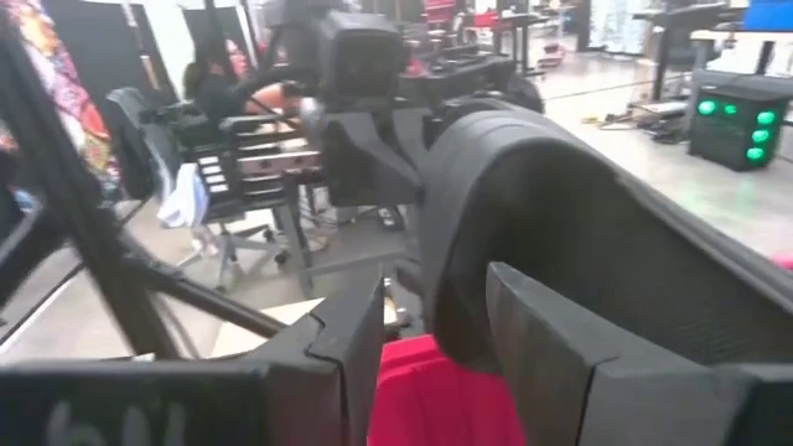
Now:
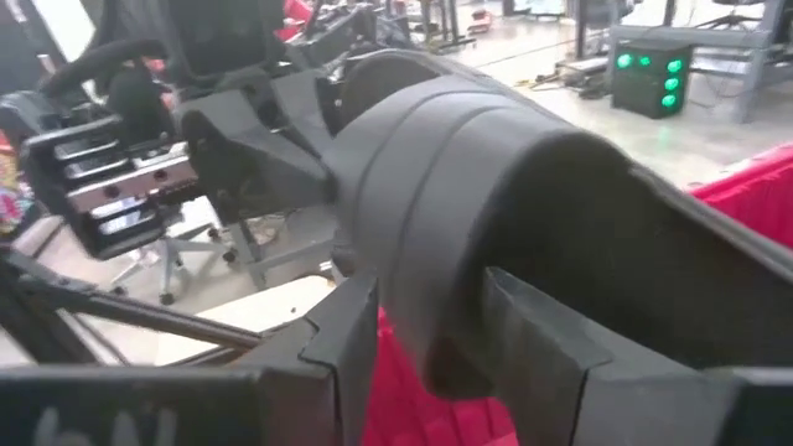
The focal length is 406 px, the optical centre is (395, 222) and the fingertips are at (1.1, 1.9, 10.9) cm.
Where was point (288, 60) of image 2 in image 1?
[403, 96]
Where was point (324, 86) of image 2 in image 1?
[428, 121]
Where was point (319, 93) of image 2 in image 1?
[424, 127]
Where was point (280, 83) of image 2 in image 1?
[398, 113]
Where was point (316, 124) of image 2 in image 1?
[420, 149]
